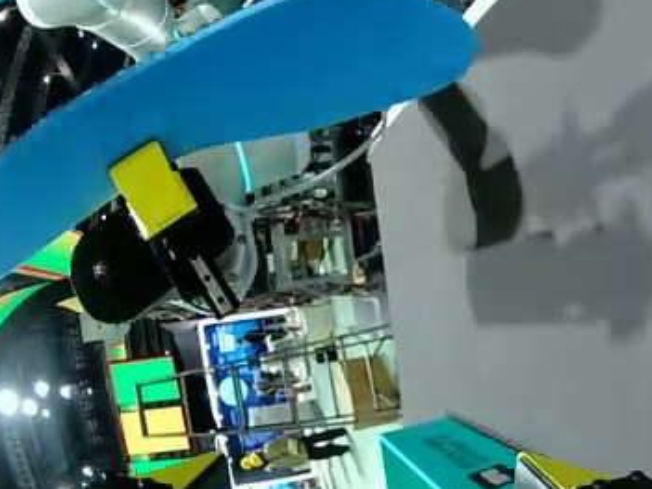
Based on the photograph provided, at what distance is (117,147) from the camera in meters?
0.126

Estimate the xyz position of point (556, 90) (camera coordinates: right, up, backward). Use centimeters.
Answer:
(23.5, 18.0, -35.1)

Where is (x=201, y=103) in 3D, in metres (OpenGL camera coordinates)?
(-0.046, 0.052, -0.132)

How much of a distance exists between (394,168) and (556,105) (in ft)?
1.607

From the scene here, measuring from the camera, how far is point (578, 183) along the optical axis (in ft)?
1.100

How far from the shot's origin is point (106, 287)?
0.223 m

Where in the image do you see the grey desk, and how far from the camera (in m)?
(610,99), 0.280 m

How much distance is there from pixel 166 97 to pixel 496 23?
485 millimetres

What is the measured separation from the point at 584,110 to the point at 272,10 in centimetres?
34.1

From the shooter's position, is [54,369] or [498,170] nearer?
[498,170]

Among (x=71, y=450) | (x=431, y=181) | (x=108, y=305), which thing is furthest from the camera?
(x=71, y=450)

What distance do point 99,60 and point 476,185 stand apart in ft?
15.918

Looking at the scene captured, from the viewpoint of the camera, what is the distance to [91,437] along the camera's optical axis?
4466 millimetres

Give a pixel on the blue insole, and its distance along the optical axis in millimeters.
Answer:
[236, 86], 134 millimeters

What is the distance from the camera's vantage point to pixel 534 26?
1.202 feet

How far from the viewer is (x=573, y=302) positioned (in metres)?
0.349

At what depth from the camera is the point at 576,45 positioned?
309mm

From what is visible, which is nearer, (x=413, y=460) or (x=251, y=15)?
(x=251, y=15)

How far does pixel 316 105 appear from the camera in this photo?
169mm
